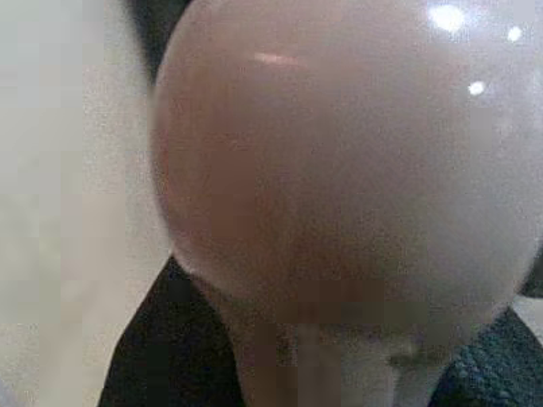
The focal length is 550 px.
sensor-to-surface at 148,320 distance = 3 inches
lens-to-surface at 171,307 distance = 3 inches
